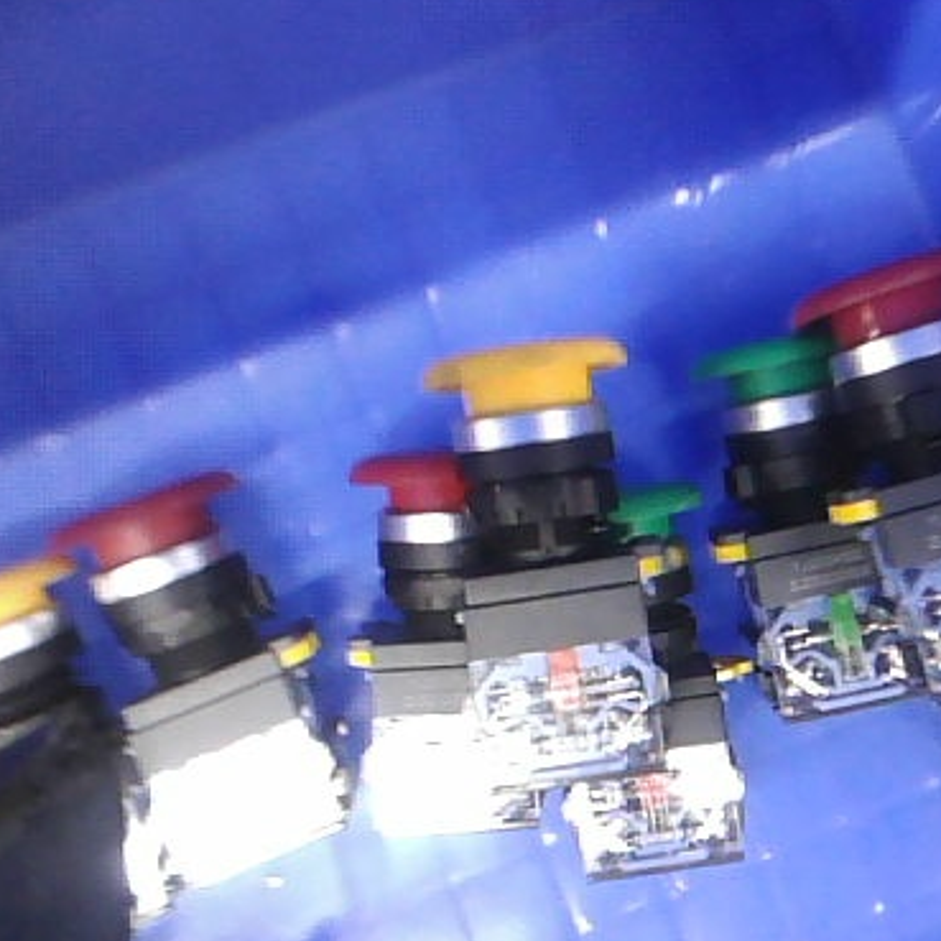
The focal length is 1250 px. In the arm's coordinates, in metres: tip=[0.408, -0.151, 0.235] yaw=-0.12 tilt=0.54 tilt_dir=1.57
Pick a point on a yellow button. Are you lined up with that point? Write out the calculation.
Yellow button: at (524, 368)
Spot straight below the gripper: (609, 814)
Gap right in the image: about -0.015 m
Gap up in the image: about 0.075 m
Image right, in the arm's axes = (cos(yaw), sin(yaw)) = (cos(-0.12), sin(-0.12)) = (0.993, -0.120)
Image up, in the arm's axes = (-sin(yaw), cos(yaw)) = (0.120, 0.993)
Move = gap right * image right + gap up * image up = -0.015 * (0.993, -0.120) + 0.075 * (0.120, 0.993) = (-0.006, 0.076) m
New position = tip + move = (0.408, -0.151) + (-0.006, 0.076) = (0.402, -0.075) m
Distance to move = sqrt((-0.006)^2 + 0.076^2) = 0.076 m
Lined up (within 0.02 m)? 0.076 >= 0.02, so no
